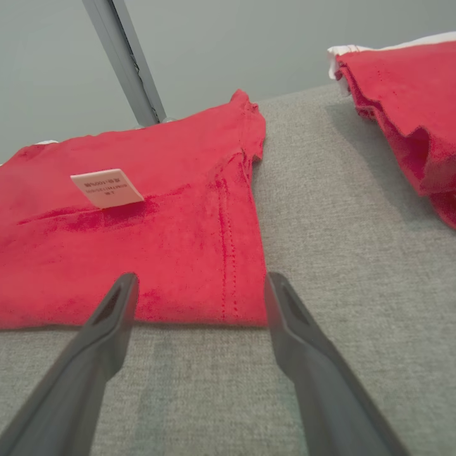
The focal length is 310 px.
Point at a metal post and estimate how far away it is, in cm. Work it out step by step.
Location: (125, 60)
Edge pixels: (112, 65), (143, 53)
Apparent size = √((143 - 112)² + (65 - 53)²) = 33 px
Actual size ≈ 6.3 cm
Depth = focal length · actual size / apparent size = 310 · 6.3 / 33 = 59.2 cm
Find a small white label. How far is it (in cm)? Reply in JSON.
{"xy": [106, 188], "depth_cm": 16.9}
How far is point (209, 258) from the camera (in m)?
0.14
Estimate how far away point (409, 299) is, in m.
0.11
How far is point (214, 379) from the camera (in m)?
0.11
